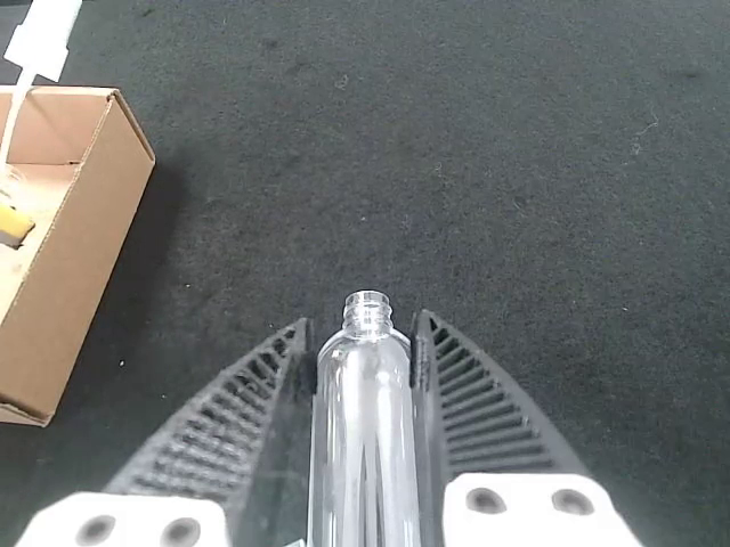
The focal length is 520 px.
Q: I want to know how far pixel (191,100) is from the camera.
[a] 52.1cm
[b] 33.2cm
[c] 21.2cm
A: b
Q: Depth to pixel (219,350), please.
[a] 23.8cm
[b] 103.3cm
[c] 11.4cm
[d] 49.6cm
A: a
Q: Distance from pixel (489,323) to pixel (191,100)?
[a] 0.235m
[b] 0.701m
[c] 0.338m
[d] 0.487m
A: a
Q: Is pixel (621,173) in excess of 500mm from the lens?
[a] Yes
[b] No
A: b
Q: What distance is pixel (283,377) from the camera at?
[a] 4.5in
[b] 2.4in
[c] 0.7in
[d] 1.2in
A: a
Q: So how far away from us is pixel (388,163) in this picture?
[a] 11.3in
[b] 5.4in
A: a
